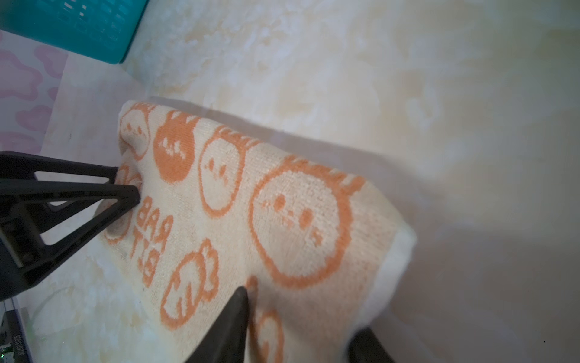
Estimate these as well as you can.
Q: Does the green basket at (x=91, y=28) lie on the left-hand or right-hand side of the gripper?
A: That's left.
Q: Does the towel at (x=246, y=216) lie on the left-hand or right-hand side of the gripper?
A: That's left.
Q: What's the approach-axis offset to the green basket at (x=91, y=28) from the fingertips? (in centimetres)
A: Still 22.2 cm.
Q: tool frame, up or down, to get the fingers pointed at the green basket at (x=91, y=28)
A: Shift up.
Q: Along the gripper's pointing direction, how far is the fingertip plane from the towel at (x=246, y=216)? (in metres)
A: Close to 0.021 m.
